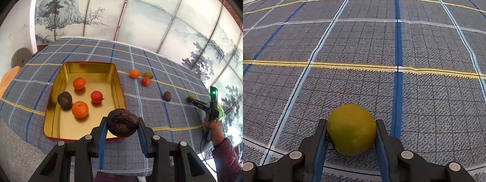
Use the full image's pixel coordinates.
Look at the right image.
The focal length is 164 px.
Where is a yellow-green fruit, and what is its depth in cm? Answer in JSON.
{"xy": [351, 128], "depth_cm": 10.1}
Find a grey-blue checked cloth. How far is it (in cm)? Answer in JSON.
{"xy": [431, 50], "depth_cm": 18.8}
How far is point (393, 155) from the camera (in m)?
0.08
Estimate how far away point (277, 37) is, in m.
0.26
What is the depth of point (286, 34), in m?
0.26
